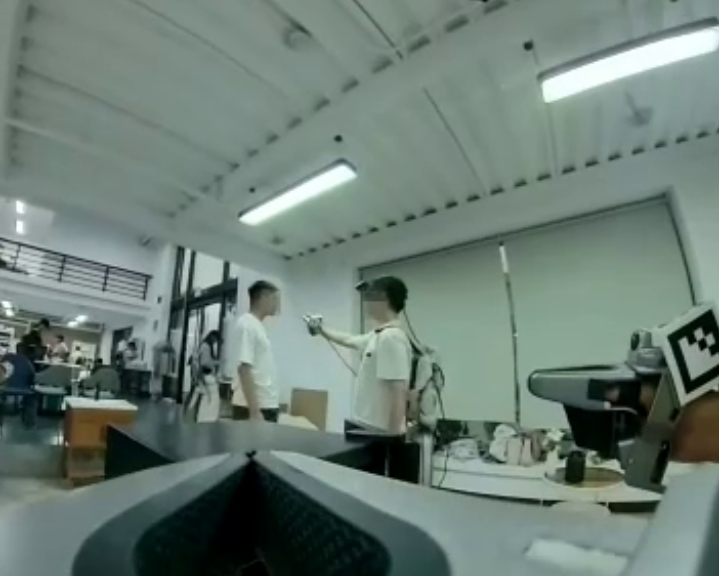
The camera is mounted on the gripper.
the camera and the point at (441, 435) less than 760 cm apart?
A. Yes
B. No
A
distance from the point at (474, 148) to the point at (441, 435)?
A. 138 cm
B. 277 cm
B
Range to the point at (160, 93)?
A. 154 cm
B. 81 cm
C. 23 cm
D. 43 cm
A
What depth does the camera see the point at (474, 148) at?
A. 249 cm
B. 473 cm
A
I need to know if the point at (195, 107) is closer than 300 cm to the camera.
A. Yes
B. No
A
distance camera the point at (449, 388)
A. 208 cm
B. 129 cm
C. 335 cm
C
